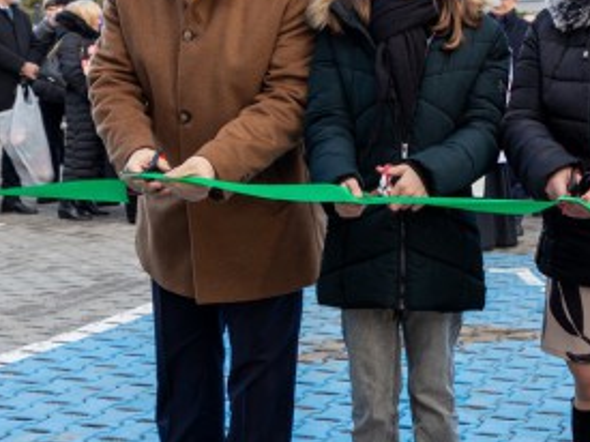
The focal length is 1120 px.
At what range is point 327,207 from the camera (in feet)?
12.3

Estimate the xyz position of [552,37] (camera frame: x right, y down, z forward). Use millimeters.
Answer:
(764, -552, 3296)

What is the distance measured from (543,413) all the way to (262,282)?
6.74 ft

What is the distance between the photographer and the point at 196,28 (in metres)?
3.76

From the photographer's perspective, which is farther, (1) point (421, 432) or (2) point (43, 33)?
(2) point (43, 33)

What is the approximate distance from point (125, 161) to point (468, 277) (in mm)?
1145

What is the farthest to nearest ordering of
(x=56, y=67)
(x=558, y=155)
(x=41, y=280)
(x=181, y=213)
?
(x=56, y=67), (x=41, y=280), (x=181, y=213), (x=558, y=155)

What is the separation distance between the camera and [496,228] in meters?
10.0

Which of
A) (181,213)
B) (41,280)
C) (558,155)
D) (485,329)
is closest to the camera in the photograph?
(558,155)

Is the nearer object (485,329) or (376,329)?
(376,329)

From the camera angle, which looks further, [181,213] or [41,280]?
[41,280]

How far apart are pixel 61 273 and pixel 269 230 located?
19.9 feet

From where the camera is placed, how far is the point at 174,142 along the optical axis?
12.8 feet

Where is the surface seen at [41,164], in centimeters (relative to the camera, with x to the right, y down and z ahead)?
(-260, -61, 1276)

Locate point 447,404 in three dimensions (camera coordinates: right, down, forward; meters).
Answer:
(0.48, 0.58, 3.55)

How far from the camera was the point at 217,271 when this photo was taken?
3829 millimetres

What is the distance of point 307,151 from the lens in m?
3.61

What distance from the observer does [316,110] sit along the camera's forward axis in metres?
3.56

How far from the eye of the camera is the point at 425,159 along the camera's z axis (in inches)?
130

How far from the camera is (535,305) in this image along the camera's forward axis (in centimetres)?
769

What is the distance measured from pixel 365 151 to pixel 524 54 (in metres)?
0.58

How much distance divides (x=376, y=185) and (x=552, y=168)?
1.97 ft

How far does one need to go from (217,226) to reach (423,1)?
1.02 m
